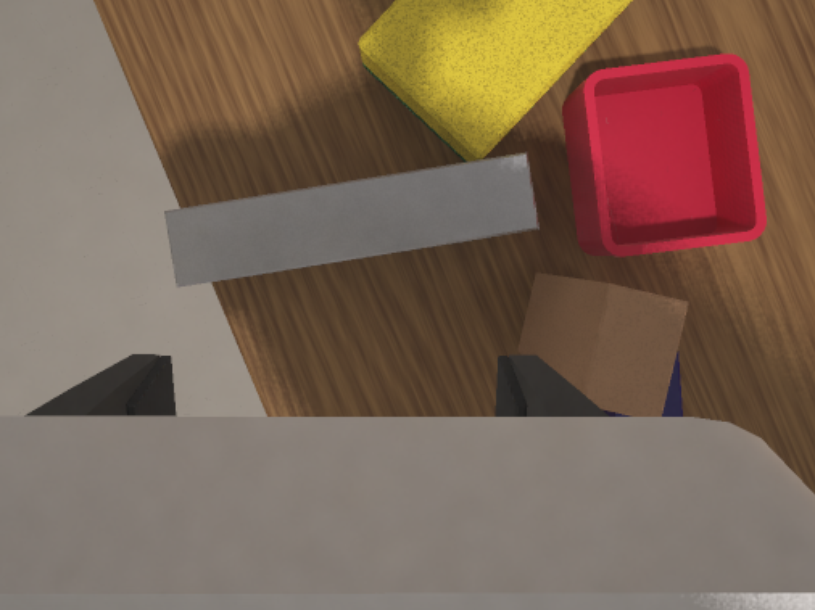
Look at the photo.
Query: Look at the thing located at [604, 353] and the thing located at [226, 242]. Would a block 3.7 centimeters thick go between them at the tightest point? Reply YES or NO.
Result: NO
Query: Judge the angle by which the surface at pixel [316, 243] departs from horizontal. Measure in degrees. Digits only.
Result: 0
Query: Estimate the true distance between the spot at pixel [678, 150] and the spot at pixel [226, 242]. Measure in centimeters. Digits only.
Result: 20.4
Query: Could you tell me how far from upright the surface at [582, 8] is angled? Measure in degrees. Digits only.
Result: 90
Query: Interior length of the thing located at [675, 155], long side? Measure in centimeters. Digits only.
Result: 6.7
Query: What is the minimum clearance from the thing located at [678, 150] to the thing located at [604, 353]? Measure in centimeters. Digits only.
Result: 1.3
